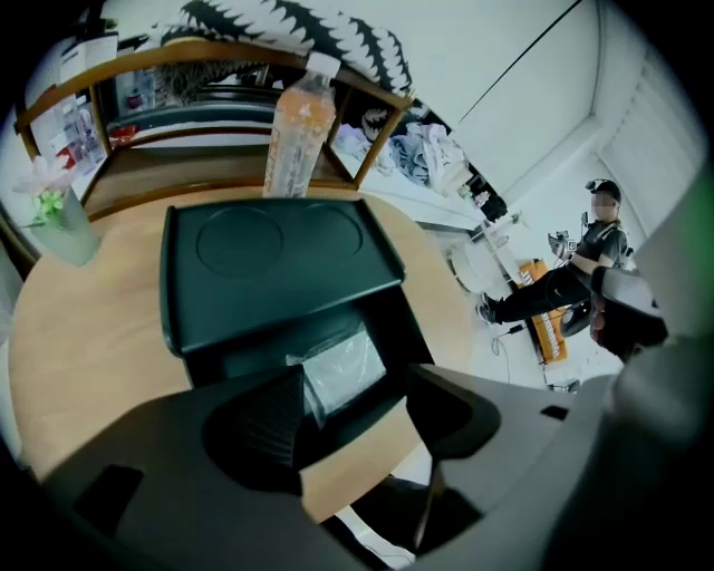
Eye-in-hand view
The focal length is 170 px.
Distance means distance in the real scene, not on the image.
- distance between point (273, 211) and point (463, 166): 1.178 meters
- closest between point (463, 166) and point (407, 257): Point (407, 257)
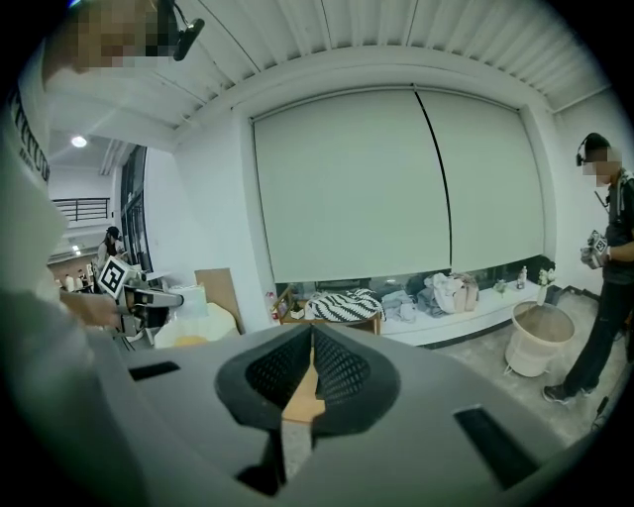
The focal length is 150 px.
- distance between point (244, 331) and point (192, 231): 1.307 meters
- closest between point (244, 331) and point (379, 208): Point (379, 208)
